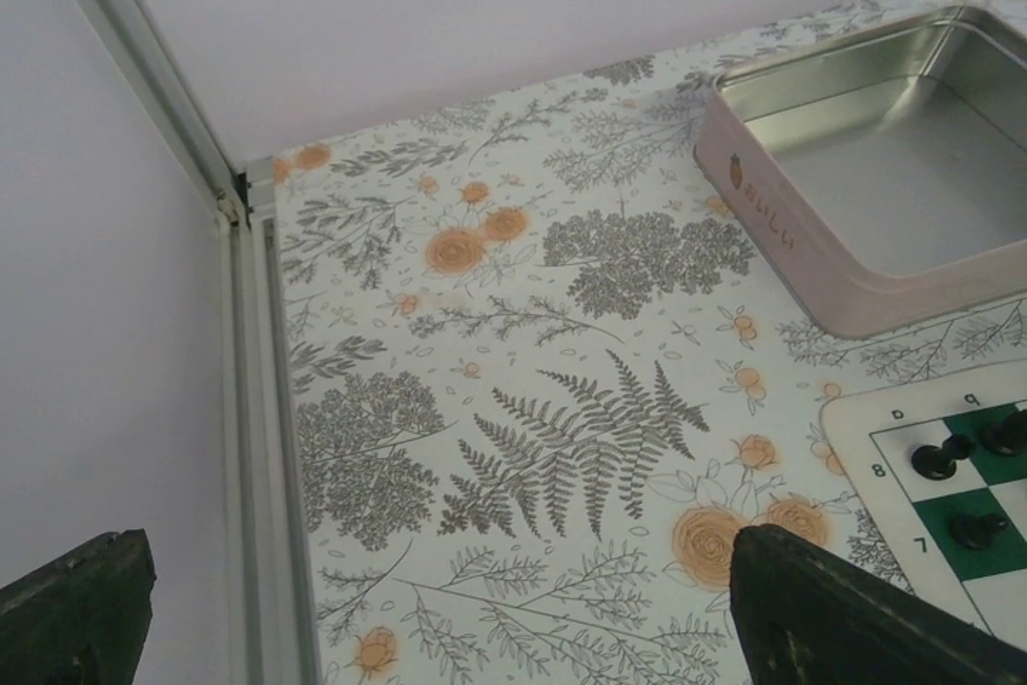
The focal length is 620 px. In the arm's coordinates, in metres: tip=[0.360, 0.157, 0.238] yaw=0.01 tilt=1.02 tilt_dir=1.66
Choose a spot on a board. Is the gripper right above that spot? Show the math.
Board: pixel (883, 421)
Going straight down, the gripper lands at: (511, 684)
Gap right in the picture ≈ 0.203 m
Gap up in the picture ≈ 0.116 m
Picture right, in the arm's axes = (cos(yaw), sin(yaw)) = (cos(0.01), sin(0.01)) = (1.000, 0.010)
Picture up, in the arm's axes = (-sin(yaw), cos(yaw)) = (-0.010, 1.000)
Move = gap right × picture right + gap up × picture up = 0.203 × (1.000, 0.010) + 0.116 × (-0.010, 1.000) = (0.202, 0.118) m
Goal = tip + move = (0.360, 0.157) + (0.202, 0.118) = (0.562, 0.275) m
Distance to move = √(0.202² + 0.118²) = 0.234 m
Lined up (within 0.02 m)? 0.234 ≥ 0.02, so no
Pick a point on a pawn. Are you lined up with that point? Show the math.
Pawn: pixel (933, 460)
Going straight down, the gripper lands at: (511, 684)
Gap right in the picture ≈ 0.212 m
Gap up in the picture ≈ 0.091 m
Picture right, in the arm's axes = (cos(yaw), sin(yaw)) = (cos(0.01), sin(0.01)) = (1.000, 0.010)
Picture up, in the arm's axes = (-sin(yaw), cos(yaw)) = (-0.010, 1.000)
Move = gap right × picture right + gap up × picture up = 0.212 × (1.000, 0.010) + 0.091 × (-0.010, 1.000) = (0.211, 0.093) m
Goal = tip + move = (0.360, 0.157) + (0.211, 0.093) = (0.571, 0.250) m
Distance to move = √(0.211² + 0.093²) = 0.231 m
Lined up (within 0.02 m)? 0.231 ≥ 0.02, so no
